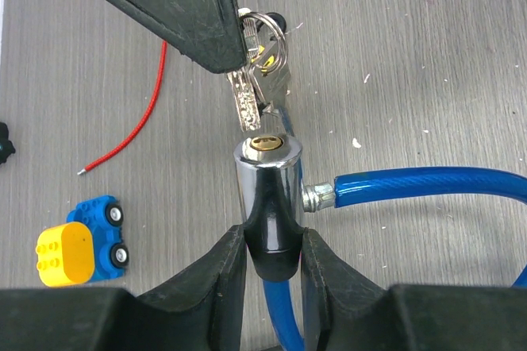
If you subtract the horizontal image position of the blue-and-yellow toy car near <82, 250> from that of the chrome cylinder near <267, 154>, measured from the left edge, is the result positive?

Yes

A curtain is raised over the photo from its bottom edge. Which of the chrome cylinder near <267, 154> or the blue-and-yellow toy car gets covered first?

The blue-and-yellow toy car

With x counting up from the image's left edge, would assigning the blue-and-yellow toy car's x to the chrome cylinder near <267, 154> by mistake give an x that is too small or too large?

Too small

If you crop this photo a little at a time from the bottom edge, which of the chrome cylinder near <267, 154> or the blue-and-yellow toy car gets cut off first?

The blue-and-yellow toy car

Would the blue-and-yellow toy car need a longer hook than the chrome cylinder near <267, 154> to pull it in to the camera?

Yes

